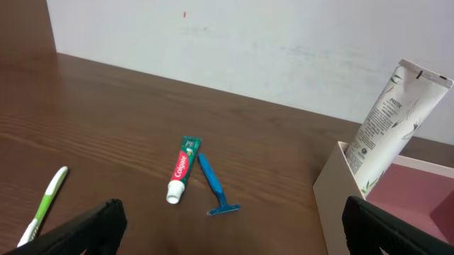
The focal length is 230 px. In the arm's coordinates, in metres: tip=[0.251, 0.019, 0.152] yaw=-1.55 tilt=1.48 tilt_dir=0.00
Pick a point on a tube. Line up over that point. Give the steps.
Tube: at (386, 117)
Going straight down, the gripper lands: below the image
Gap right in the image ≈ 0.173 m
Gap up in the image ≈ 0.152 m
Image right, in the arm's axes = (cos(yaw), sin(yaw)) = (cos(-1.55), sin(-1.55)) = (0.021, -1.000)
Image up, in the arm's axes = (-sin(yaw), cos(yaw)) = (1.000, 0.021)
Move = gap right × image right + gap up × image up = 0.173 × (0.021, -1.000) + 0.152 × (1.000, 0.021) = (0.156, -0.170) m
Goal = tip + move = (0.251, 0.019) + (0.156, -0.170) = (0.407, -0.151) m
Distance to move = √(0.156² + (-0.170)²) = 0.231 m
Already lined up (within 0.02 m)? 0.231 ≥ 0.02, so no
